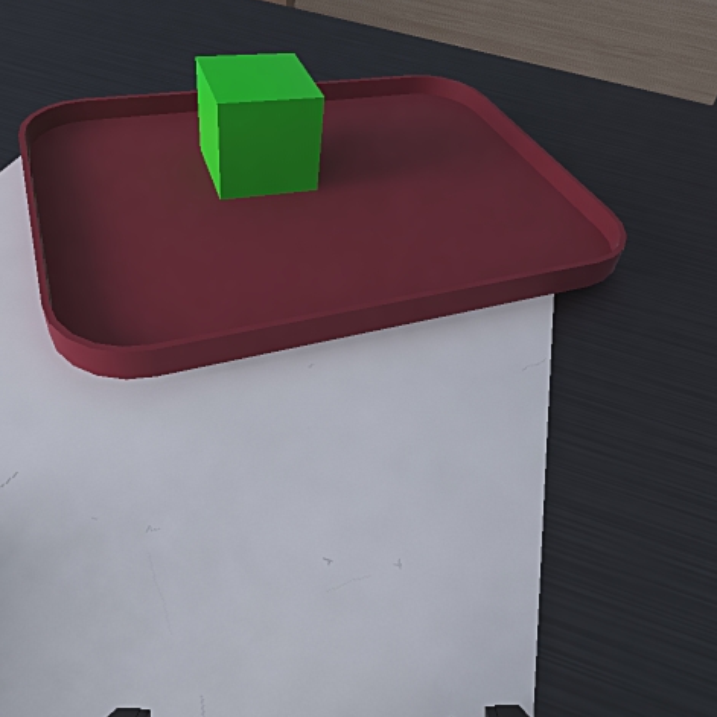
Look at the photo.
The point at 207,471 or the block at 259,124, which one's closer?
The point at 207,471.
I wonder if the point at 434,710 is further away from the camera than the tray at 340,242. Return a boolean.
False
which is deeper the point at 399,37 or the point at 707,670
The point at 399,37.
